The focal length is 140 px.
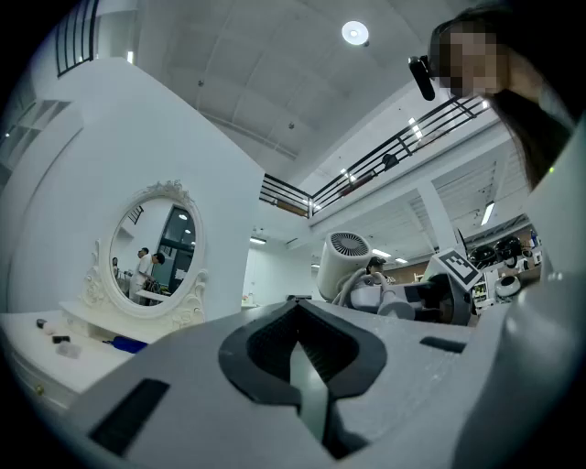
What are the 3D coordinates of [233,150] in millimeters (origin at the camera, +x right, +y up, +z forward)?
(-498, 670, 963)

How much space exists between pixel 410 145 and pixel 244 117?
4.680m

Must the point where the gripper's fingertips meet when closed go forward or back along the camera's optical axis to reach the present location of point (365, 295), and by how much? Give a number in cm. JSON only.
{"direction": "forward", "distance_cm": 2.9}

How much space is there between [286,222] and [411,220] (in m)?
2.876

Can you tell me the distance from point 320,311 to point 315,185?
534.5cm

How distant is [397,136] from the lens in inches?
77.72

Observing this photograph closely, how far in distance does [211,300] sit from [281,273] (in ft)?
11.322

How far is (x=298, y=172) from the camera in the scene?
491.6 centimetres

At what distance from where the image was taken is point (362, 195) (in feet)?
7.481

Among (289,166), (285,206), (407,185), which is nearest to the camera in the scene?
(407,185)

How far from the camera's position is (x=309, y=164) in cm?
443.0

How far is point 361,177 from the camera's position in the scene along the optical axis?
2.795 metres

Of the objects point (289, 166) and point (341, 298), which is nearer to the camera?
point (341, 298)

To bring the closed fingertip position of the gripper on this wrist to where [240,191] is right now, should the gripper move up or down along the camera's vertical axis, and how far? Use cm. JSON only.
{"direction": "up", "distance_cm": 34.2}

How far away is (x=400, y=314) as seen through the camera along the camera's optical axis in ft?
0.320

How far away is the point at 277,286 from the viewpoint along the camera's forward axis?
3.734 m

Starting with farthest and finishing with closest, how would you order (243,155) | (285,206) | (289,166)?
(289,166)
(285,206)
(243,155)

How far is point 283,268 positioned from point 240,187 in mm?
3412

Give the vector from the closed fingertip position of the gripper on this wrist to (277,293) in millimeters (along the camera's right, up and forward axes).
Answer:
(-481, -1619, 3552)

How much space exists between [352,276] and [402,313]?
0.075 m

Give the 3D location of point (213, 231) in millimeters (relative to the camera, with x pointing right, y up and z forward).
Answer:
(-451, 13, 706)

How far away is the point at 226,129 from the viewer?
12.765 feet

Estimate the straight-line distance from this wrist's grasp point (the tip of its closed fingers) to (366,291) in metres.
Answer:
0.082

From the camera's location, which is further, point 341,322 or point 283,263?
point 283,263

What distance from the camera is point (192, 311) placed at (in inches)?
19.85

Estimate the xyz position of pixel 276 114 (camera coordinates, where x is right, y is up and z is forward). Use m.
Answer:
(-0.591, 3.767, 3.533)

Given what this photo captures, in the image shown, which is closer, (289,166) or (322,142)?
(322,142)
